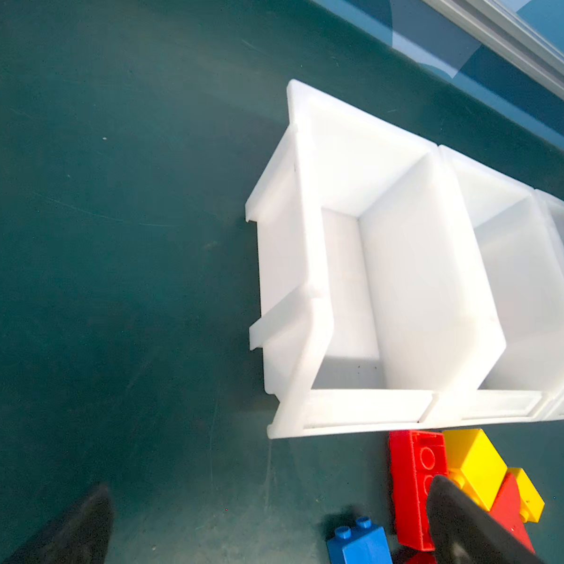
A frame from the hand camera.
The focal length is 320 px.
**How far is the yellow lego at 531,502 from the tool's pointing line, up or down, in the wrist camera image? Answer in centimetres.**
down: 13.7 centimeters

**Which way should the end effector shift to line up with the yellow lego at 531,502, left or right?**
right

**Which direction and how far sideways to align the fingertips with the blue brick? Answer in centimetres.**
right: 5.2 centimeters

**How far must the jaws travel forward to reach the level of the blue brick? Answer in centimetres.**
3.9 centimeters

